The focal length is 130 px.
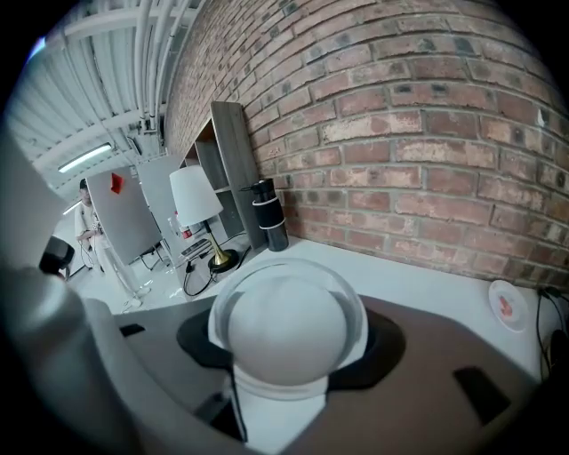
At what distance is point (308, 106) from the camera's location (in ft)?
0.93

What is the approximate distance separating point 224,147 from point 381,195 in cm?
50.7

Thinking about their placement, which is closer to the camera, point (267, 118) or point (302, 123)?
point (302, 123)

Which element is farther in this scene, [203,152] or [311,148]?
[203,152]

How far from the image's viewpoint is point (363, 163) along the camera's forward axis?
0.27 metres

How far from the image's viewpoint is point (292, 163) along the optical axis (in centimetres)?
40.9

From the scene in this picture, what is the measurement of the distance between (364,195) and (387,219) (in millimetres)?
82

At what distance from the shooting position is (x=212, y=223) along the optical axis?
1.06 meters

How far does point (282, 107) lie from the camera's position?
12.98 inches

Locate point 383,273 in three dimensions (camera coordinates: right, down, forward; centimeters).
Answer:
(25.1, 12.4, 29.4)

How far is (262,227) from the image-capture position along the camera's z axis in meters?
0.45

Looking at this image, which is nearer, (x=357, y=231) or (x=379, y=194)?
(x=379, y=194)

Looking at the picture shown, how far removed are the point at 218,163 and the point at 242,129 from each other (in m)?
0.27

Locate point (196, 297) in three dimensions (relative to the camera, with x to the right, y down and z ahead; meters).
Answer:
(-0.300, 0.237, 0.364)

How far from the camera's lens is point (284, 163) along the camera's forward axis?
1.413ft

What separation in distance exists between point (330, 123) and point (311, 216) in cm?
28.3

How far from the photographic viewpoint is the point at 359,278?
0.30m

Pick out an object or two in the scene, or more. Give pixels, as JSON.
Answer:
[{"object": "cup", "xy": [290, 323]}]
